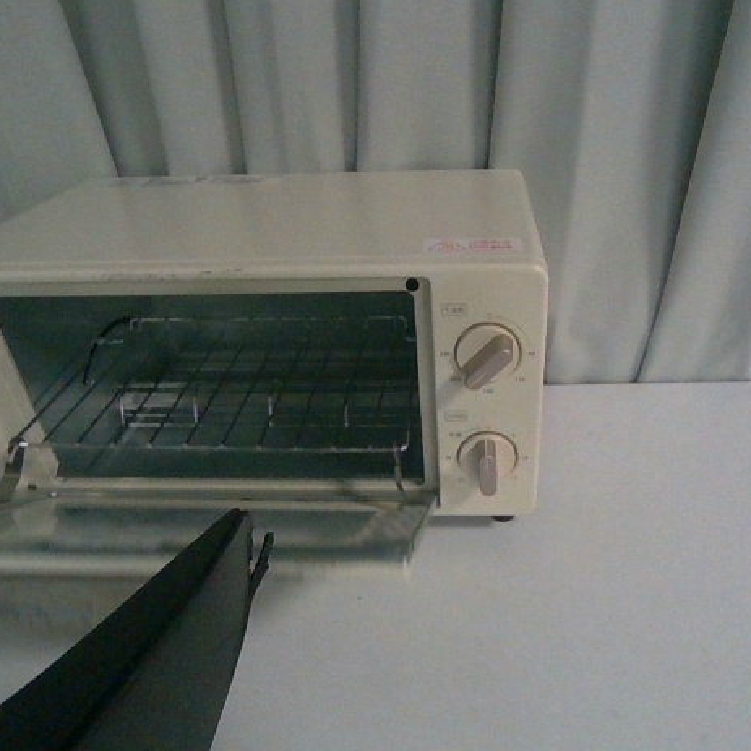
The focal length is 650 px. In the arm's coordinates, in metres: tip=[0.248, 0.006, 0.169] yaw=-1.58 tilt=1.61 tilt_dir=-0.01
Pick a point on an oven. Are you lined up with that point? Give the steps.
Oven: at (307, 352)
Going straight down, the gripper lands: below the picture
Offset right in the picture ≈ -0.119 m
Offset up in the picture ≈ 0.384 m
Picture right, in the arm's axes = (cos(yaw), sin(yaw)) = (cos(-1.58), sin(-1.58)) = (-0.009, -1.000)
Picture up, in the arm's axes = (-sin(yaw), cos(yaw)) = (1.000, -0.009)
Move = offset right * picture right + offset up * picture up = -0.119 * (-0.009, -1.000) + 0.384 * (1.000, -0.009) = (0.385, 0.116) m
Goal = tip + move = (0.248, 0.006) + (0.385, 0.116) = (0.633, 0.122) m
Distance to move = sqrt(0.385^2 + 0.116^2) = 0.402 m
Lined up (within 0.02 m)? 0.402 >= 0.02, so no
